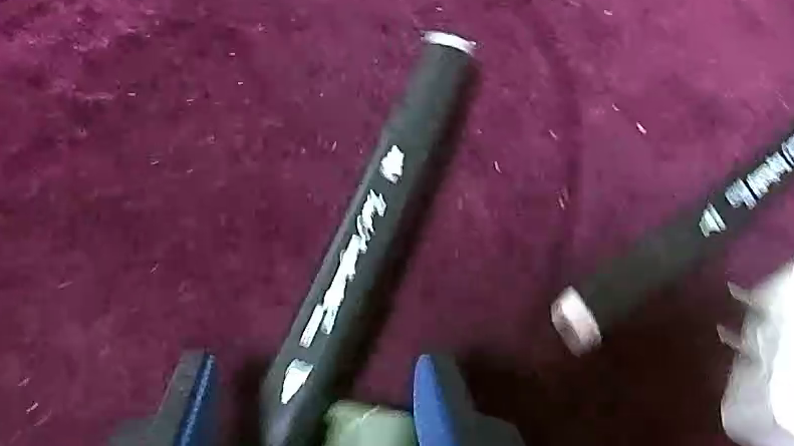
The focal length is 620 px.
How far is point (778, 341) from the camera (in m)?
0.110
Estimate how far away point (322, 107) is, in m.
0.165
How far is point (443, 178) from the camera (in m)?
0.155
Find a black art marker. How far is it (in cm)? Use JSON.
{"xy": [326, 334], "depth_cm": 13.0}
